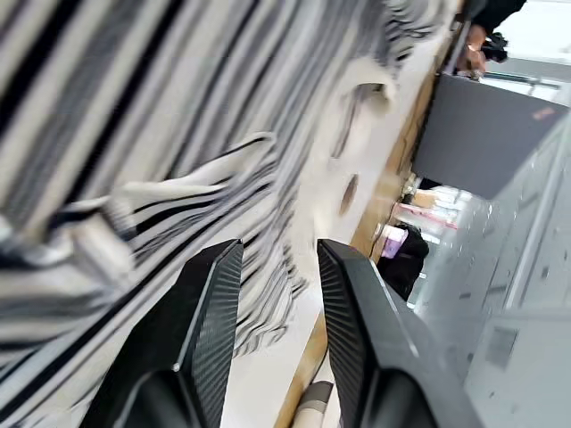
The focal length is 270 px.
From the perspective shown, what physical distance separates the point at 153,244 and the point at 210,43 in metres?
0.06

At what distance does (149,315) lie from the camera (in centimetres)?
6.2

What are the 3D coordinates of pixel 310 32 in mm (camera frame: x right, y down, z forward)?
(11, -84, 116)

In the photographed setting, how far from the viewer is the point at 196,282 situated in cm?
7.1

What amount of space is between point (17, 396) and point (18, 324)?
0.02 m

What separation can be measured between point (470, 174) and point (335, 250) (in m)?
0.82

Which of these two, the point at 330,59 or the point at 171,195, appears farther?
the point at 330,59

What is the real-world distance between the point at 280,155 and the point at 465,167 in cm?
77.0

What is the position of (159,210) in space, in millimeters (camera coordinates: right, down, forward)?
(-39, -6, 85)

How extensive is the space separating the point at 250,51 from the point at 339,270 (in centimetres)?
8.1

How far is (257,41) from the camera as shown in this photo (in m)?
0.10

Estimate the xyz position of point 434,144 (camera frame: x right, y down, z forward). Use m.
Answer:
(0.397, -0.226, 0.715)

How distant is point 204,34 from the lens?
7.8 cm

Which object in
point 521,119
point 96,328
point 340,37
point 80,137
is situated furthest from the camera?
point 521,119

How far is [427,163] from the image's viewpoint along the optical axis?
78.0cm

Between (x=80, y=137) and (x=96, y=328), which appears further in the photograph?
(x=96, y=328)

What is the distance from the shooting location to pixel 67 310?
71 millimetres

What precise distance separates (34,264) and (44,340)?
0.02 meters

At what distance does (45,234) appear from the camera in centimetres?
6.2

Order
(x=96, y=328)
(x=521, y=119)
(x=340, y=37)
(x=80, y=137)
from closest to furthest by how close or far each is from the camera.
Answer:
(x=80, y=137) → (x=96, y=328) → (x=340, y=37) → (x=521, y=119)

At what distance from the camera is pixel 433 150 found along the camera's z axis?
73.0 centimetres

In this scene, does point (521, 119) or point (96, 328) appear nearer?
point (96, 328)

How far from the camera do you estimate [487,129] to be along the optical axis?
59.7cm
